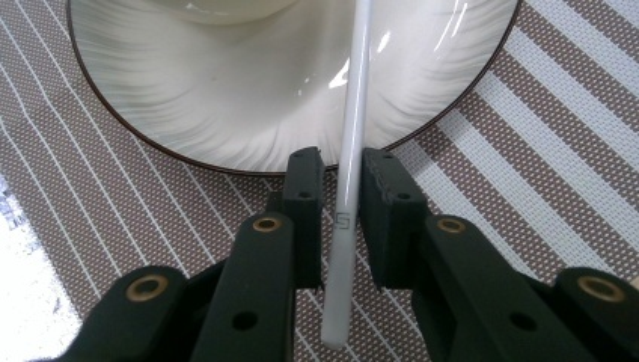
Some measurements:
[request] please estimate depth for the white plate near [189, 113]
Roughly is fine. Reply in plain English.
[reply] Depth: 14 cm.
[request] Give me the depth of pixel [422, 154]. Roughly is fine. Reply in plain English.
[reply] The camera is 14 cm from pixel [422, 154].
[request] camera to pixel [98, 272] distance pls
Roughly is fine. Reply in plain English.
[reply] Maybe 14 cm.
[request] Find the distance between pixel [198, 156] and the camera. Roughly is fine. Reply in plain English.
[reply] Close to 12 cm.
